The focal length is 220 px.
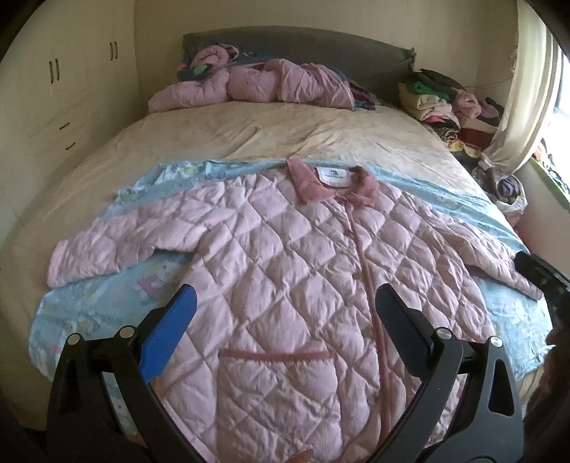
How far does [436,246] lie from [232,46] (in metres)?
1.676

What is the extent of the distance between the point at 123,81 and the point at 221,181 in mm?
2406

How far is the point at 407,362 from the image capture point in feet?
0.218

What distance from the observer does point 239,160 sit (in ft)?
2.084

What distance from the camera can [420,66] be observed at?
1.456 metres

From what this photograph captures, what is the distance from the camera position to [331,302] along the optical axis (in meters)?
0.300

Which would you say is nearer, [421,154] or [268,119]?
[421,154]

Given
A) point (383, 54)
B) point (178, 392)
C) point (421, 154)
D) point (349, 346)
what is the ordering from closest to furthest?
point (178, 392) → point (349, 346) → point (421, 154) → point (383, 54)

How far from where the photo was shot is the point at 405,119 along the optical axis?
126.7 centimetres

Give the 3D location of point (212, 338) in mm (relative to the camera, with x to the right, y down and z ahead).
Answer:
(-93, 145, 246)

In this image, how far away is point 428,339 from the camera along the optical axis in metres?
0.061

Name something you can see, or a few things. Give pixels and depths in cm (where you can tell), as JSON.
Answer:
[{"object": "large pink quilted jacket", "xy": [285, 271], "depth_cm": 33.7}, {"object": "beige bed", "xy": [271, 132], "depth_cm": 83.9}, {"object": "light blue printed sheet", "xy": [89, 306]}]

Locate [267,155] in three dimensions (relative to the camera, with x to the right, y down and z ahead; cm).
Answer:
(-5.4, -22.7, 67.4)

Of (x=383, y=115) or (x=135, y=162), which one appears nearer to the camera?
(x=135, y=162)

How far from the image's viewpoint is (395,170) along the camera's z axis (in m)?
0.675

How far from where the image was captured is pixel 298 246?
1.255 feet

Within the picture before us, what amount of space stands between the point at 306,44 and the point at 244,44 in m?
0.539

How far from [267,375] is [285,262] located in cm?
18.2
